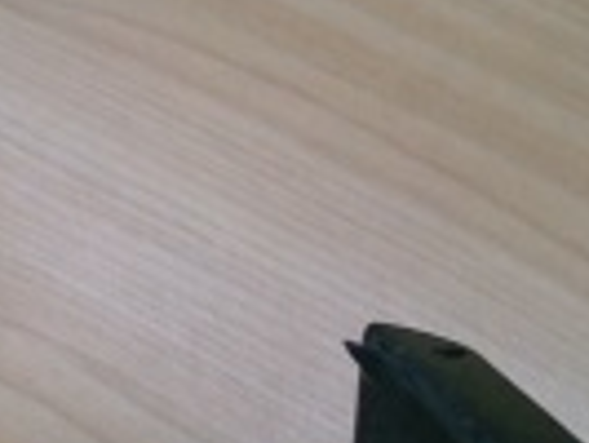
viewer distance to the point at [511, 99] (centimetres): 24.2
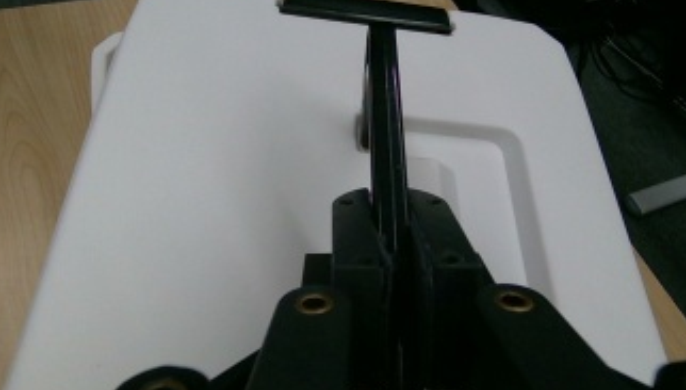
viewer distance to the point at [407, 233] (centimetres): 9.4
